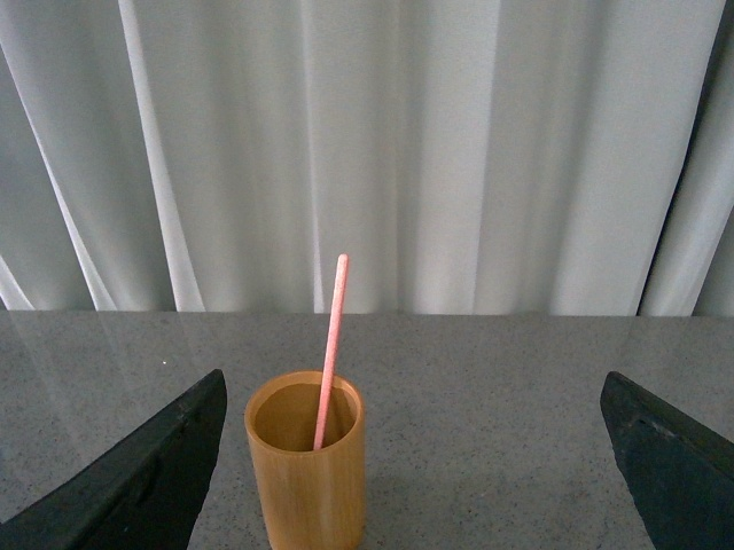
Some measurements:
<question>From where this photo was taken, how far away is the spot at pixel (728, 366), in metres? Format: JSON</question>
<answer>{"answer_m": 0.544}</answer>
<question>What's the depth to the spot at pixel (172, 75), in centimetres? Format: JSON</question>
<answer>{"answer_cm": 48.6}</answer>
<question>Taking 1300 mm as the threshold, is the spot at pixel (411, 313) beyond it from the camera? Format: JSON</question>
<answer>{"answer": false}</answer>
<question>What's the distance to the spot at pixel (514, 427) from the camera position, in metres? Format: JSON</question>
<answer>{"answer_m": 0.464}</answer>
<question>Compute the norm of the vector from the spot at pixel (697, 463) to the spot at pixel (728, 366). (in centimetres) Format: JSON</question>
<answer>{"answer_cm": 61.0}</answer>
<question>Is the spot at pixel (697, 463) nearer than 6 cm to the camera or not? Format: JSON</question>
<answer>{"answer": false}</answer>
